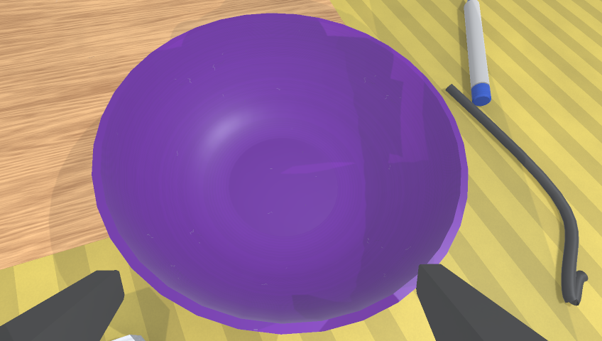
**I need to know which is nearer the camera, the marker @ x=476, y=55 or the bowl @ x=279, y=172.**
the bowl

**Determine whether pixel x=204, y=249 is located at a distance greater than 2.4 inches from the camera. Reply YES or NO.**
YES

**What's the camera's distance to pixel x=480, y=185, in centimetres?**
19.6 centimetres

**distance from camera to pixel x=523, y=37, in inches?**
10.7 inches

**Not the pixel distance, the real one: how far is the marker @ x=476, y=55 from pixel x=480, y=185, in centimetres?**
10.6 centimetres

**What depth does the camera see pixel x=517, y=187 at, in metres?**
0.198 metres

